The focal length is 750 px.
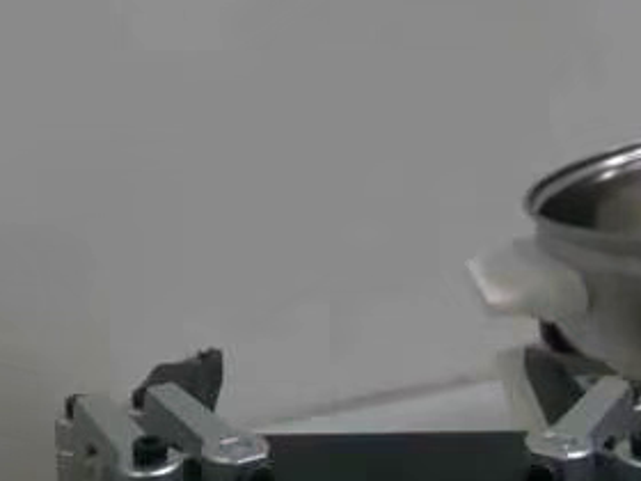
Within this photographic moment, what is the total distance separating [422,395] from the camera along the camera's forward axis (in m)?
0.72

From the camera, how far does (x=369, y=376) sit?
0.74 m

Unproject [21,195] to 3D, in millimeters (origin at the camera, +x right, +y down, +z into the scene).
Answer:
(-281, -43, 711)

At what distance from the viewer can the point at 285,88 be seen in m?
0.67

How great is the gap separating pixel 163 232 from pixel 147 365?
0.444 ft

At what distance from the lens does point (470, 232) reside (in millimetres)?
698

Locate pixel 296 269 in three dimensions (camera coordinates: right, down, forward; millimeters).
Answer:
(-22, 26, 715)

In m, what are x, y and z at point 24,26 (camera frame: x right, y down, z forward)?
(-0.268, -0.194, 0.671)

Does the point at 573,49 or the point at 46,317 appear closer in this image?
the point at 573,49

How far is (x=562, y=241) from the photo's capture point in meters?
0.35

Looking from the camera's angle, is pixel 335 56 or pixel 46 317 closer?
pixel 335 56

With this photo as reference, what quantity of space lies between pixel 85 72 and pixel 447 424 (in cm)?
45.0

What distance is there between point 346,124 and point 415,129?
0.205 feet

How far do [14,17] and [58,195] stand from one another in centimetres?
16.6

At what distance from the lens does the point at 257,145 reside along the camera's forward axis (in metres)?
0.69

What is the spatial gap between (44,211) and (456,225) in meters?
0.39

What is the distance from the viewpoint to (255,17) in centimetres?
65.9

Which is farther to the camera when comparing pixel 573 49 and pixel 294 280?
pixel 294 280

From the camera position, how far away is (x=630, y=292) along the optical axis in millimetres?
315

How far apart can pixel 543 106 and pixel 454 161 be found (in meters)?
0.09

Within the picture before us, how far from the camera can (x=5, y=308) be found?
740mm
